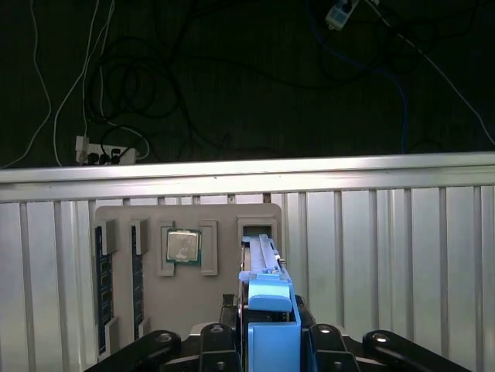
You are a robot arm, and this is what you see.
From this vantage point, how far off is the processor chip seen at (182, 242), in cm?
About 32.7 cm.
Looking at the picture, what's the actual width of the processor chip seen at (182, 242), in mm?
About 35 mm.
